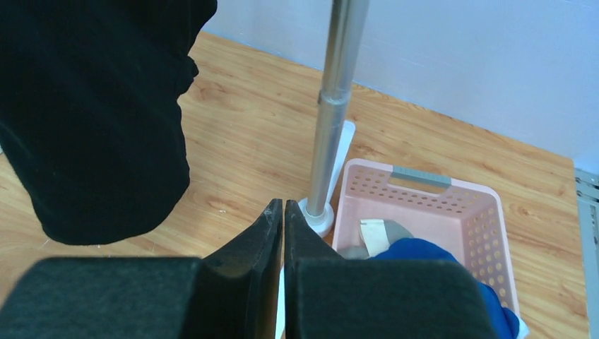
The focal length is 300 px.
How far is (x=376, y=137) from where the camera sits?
543 mm

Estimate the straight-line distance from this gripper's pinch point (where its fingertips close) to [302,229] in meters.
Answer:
0.05

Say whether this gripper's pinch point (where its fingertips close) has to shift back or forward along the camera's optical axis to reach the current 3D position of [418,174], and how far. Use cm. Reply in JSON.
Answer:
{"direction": "forward", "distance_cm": 26.2}

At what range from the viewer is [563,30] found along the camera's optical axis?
0.41 m

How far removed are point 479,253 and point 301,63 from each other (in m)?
0.46

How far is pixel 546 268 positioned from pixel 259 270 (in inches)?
21.35

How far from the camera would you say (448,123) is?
0.57 m

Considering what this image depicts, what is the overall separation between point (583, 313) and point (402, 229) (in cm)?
26.2

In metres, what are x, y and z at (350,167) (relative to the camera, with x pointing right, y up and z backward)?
(0.072, 0.000, -0.409)

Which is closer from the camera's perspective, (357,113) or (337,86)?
(337,86)

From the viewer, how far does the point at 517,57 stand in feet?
1.49

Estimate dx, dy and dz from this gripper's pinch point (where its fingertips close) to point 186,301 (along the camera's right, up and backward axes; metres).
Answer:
(-0.006, 0.005, 0.116)

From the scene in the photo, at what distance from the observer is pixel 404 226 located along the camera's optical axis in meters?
0.46

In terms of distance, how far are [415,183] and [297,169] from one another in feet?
0.60

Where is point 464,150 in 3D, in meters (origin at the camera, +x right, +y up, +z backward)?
(0.302, 0.031, -0.542)

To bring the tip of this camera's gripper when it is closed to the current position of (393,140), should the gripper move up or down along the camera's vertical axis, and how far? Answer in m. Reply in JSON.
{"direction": "up", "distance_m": 0.068}

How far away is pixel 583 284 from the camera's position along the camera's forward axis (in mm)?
433

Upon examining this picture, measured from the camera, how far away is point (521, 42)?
43.7cm

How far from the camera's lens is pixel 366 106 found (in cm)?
58.0

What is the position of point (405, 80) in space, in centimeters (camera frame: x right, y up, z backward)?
(20.2, 16.2, -56.3)

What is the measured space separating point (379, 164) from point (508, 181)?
0.890ft

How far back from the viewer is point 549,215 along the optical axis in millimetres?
488

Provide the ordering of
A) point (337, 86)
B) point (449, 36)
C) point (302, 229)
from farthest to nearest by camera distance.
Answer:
point (449, 36) → point (337, 86) → point (302, 229)

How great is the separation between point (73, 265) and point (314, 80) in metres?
0.60

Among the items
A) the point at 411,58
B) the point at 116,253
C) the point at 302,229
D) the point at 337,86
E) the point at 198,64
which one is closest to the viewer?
the point at 302,229

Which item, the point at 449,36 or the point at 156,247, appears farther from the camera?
the point at 449,36
